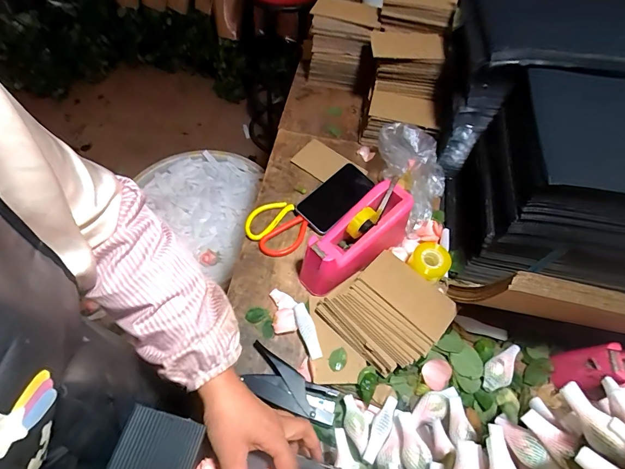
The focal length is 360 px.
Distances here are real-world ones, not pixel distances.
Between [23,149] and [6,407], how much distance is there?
0.163m

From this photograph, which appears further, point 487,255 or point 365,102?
point 365,102

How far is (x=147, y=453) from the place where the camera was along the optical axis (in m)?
0.328

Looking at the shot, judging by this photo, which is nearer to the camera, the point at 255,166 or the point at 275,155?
the point at 275,155

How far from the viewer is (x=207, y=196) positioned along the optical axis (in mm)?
1179

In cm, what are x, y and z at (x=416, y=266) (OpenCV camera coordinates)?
(16.8, 5.2, 59.7)

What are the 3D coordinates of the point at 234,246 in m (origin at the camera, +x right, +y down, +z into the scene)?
(-0.247, 0.038, 1.137)

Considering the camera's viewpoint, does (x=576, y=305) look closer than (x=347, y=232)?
Yes

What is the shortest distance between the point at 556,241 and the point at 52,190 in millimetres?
576

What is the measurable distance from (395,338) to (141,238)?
368 millimetres

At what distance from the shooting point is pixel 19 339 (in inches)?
8.45

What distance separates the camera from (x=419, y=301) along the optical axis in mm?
583

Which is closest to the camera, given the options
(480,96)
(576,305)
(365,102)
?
(576,305)

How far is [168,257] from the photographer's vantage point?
385 mm

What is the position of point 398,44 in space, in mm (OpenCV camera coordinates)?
(172, -383, 741)

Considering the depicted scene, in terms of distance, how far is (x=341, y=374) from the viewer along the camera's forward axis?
53.2cm

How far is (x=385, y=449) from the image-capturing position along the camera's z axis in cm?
47.3

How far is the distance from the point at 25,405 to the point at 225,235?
3.066 ft

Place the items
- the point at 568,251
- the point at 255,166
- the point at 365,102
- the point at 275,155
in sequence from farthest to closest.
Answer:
the point at 255,166 → the point at 365,102 → the point at 275,155 → the point at 568,251

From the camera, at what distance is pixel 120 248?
0.353 metres

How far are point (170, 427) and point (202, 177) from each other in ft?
3.339

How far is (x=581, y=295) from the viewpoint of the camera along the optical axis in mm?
426

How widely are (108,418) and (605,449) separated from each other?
0.460 meters
